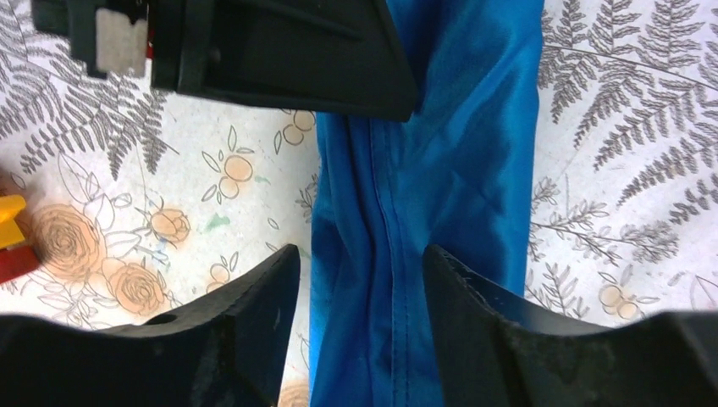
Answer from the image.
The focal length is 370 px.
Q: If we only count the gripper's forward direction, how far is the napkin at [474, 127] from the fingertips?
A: It's 28 mm.
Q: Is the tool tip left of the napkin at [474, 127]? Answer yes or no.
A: Yes.
